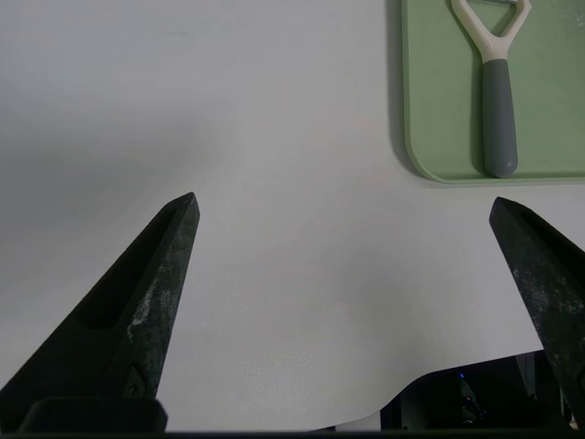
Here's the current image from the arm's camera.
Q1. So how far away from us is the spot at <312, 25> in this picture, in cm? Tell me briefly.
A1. It's about 25.7 cm away.

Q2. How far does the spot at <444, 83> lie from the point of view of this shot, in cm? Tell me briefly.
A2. Approximately 28.1 cm.

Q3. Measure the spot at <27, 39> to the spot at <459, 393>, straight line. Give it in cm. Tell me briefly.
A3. 50.0 cm

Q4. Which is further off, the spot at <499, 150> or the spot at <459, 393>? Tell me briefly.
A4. Probably the spot at <459, 393>.

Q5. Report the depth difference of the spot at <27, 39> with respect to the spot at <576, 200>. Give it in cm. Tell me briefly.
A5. Close to -10.2 cm.

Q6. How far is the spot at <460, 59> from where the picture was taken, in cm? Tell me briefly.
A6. 28.4 cm, roughly.

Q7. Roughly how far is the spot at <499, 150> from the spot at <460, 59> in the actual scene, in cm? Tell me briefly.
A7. roughly 7.4 cm

